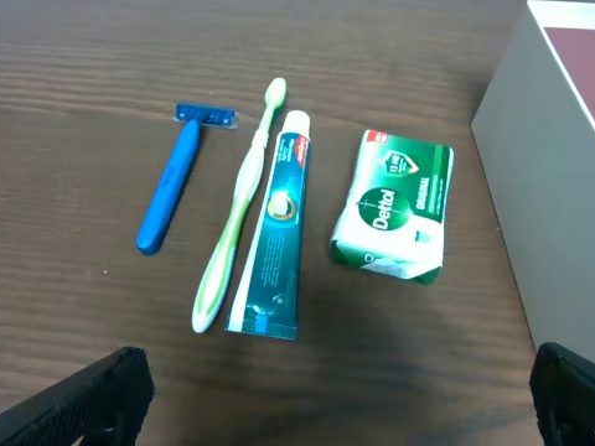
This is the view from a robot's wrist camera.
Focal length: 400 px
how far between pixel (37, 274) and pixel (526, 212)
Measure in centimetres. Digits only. 26.2
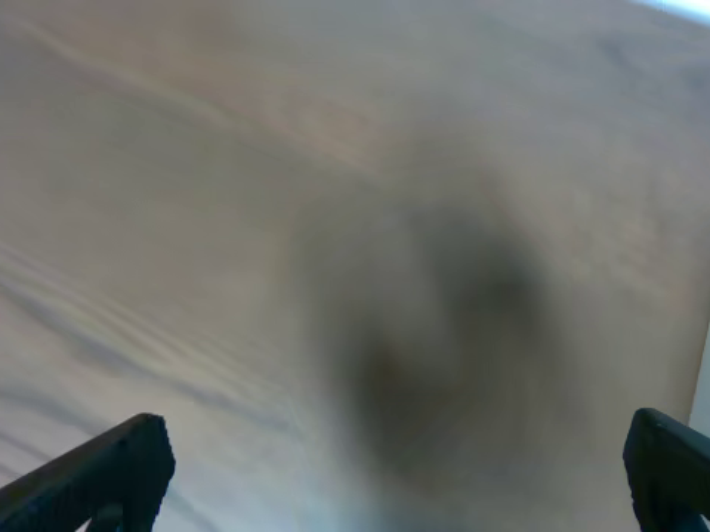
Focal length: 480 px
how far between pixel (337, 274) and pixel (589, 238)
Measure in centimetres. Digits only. 18.9
